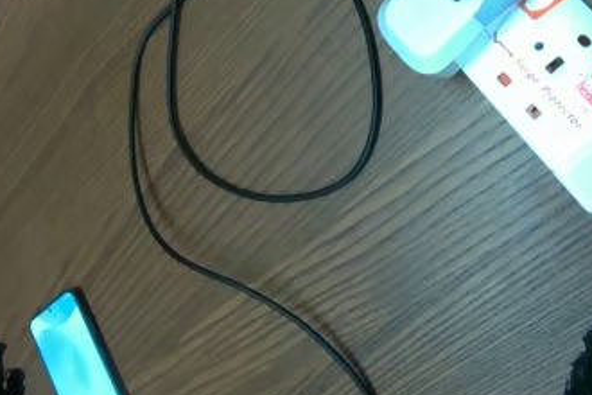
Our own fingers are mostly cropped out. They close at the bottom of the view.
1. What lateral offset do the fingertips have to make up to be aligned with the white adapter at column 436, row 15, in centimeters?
Right 7.1 cm
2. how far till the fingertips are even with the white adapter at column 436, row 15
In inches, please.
Approximately 8.6 in
